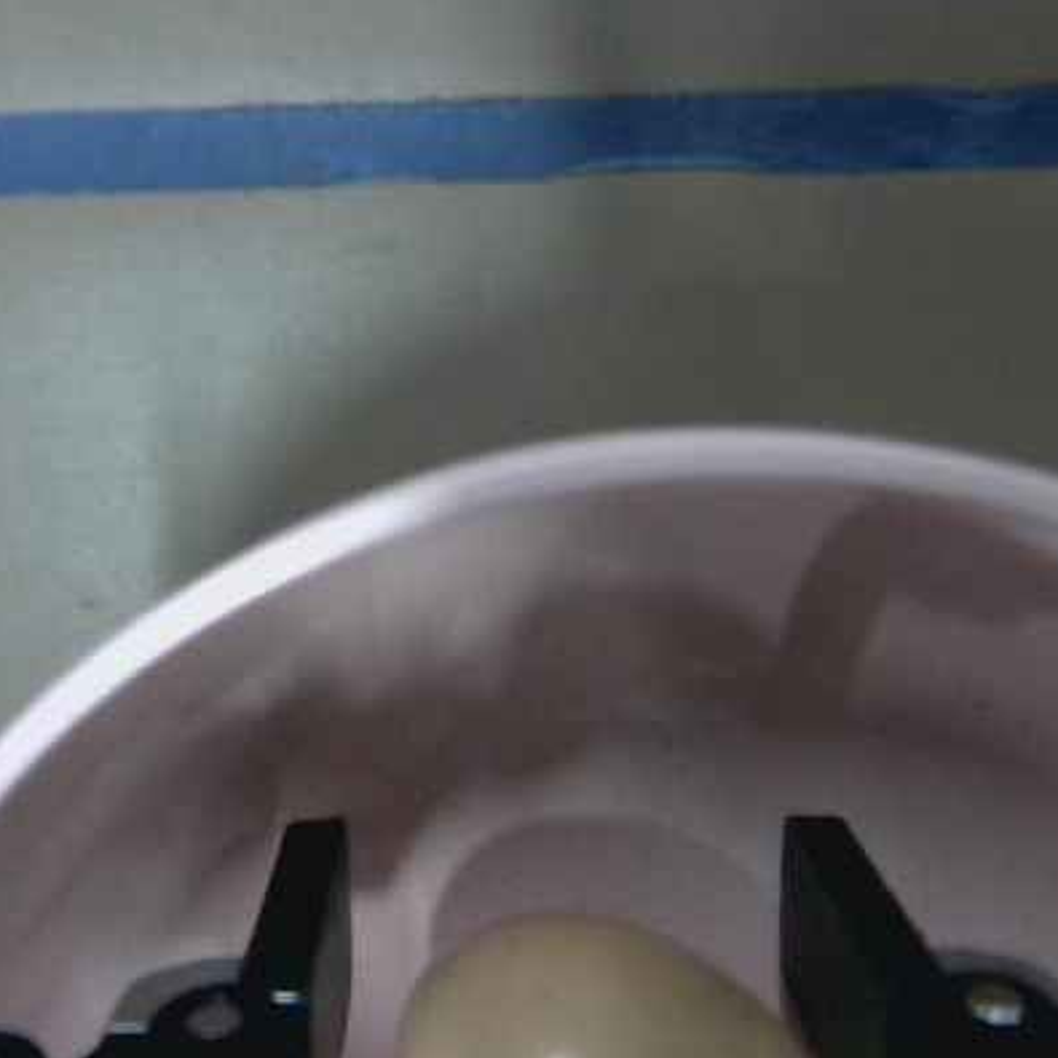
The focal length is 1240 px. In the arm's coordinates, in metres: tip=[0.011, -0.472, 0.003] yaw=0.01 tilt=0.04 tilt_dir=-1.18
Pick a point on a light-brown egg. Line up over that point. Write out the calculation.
Light-brown egg: at (593, 1019)
Going straight down, the gripper lands at: (561, 892)
Error right in the image ≈ 0.002 m
Error up in the image ≈ -0.008 m
Image right, in the arm's axes = (cos(yaw), sin(yaw)) = (cos(0.01), sin(0.01)) = (1.000, 0.010)
Image up, in the arm's axes = (-sin(yaw), cos(yaw)) = (-0.010, 1.000)
Move = error right × image right + error up × image up = 0.002 × (1.000, 0.010) + (-0.008) × (-0.010, 1.000) = (0.002, -0.008) m
New position = tip + move = (0.011, -0.472) + (0.002, -0.008) = (0.013, -0.480) m
Distance to move = √(0.002² + (-0.008)²) = 0.008 m
Lined up before moving (within 0.02 m)? 0.008 < 0.02, so yes
